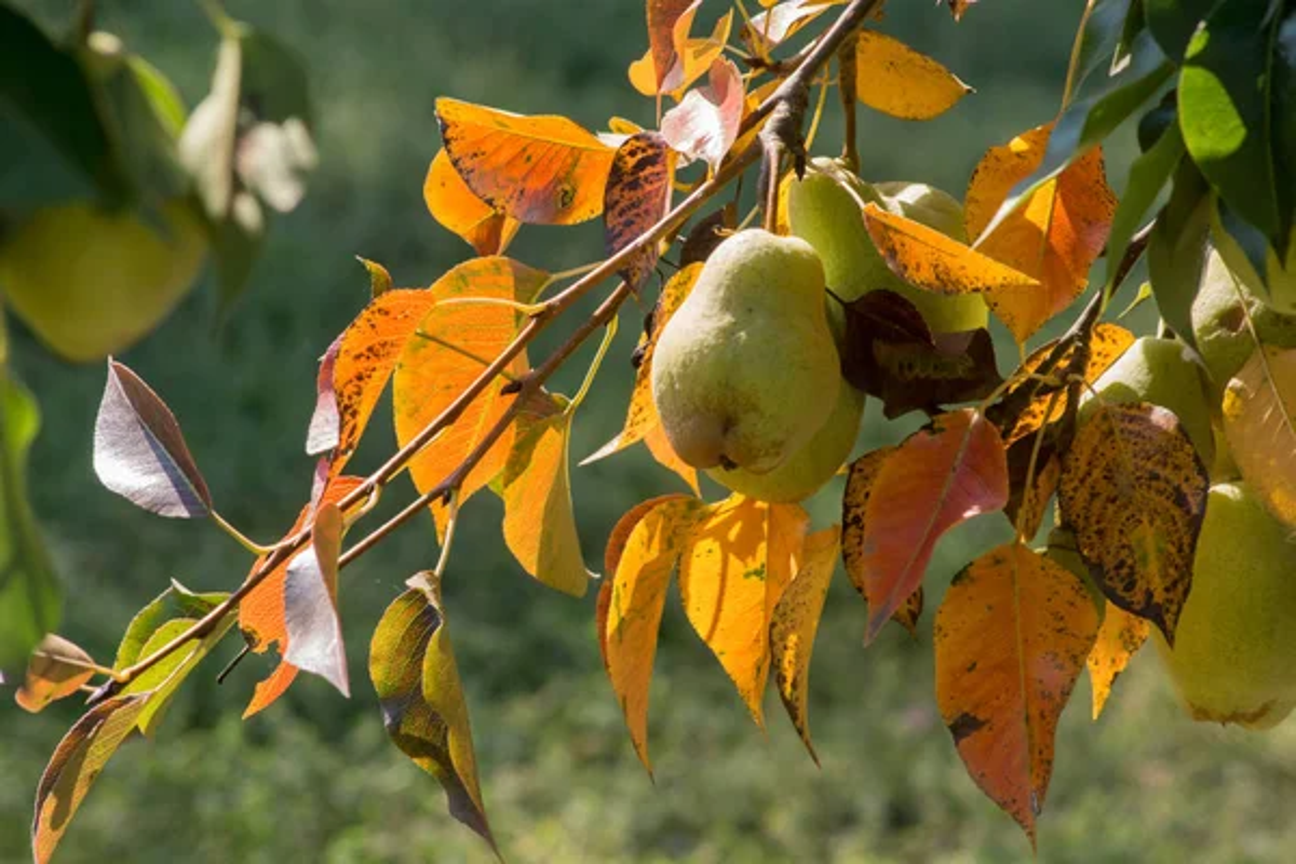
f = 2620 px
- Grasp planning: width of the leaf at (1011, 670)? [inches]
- 1.8 in wide.
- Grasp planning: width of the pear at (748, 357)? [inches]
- 2.1 in wide.
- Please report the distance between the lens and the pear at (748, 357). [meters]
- I'd say 0.756 m.
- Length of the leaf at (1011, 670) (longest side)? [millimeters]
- My estimate is 94 mm.
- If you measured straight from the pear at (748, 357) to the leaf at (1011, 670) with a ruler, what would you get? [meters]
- My estimate is 0.149 m.
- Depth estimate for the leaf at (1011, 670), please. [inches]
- I'd estimate 32.7 in.
